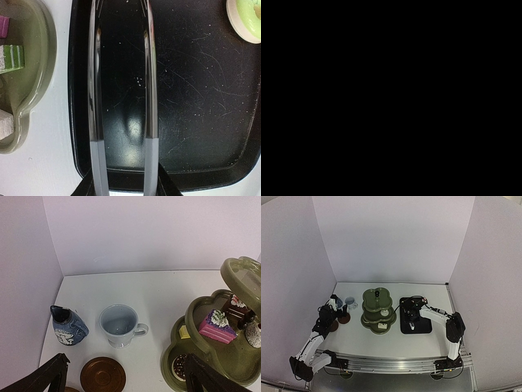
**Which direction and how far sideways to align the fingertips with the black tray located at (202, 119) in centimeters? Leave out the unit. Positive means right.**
+8.6

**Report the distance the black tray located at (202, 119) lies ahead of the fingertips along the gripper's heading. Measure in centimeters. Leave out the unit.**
6.7

